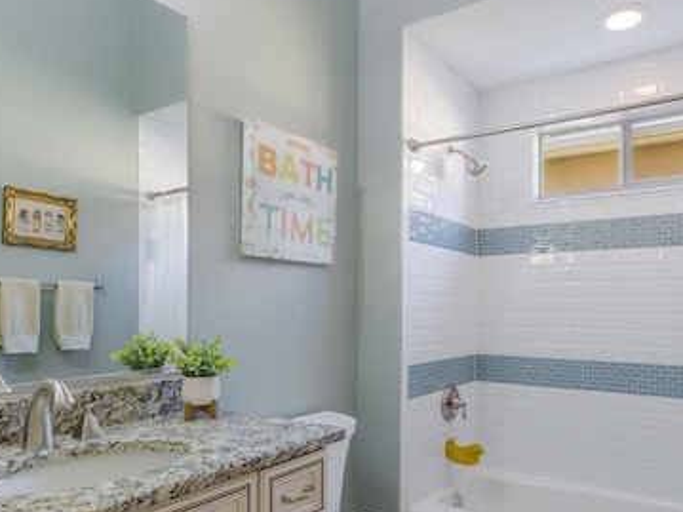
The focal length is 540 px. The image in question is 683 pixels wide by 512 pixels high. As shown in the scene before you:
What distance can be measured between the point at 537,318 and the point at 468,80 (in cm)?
129

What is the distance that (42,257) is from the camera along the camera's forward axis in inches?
56.0

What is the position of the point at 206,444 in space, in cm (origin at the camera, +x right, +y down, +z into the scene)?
(-31, 44, 125)

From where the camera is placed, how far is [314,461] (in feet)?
4.26

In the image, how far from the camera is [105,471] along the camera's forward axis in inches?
49.5

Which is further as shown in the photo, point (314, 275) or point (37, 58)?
point (314, 275)

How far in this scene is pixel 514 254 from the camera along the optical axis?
277 centimetres

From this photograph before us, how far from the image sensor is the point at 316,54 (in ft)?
7.52

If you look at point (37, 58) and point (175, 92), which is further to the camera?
point (175, 92)

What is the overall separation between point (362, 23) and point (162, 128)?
121cm

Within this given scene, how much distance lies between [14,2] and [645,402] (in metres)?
2.67

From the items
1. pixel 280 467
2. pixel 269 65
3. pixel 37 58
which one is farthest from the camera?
pixel 269 65

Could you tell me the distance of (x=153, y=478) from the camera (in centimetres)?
98

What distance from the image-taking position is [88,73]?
61.8 inches

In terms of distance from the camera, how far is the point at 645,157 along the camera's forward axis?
2.49 metres

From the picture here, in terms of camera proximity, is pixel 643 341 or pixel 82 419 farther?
pixel 643 341

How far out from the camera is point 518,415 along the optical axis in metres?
2.67

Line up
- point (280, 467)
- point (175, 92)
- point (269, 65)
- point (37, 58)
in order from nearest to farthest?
1. point (280, 467)
2. point (37, 58)
3. point (175, 92)
4. point (269, 65)

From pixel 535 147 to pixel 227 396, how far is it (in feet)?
6.54

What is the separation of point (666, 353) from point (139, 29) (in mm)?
2392

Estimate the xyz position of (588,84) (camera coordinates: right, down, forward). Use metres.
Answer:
(1.22, -0.83, 2.61)

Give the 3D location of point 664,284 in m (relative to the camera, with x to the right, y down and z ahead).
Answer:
(1.48, 0.13, 2.31)

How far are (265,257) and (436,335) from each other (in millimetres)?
978
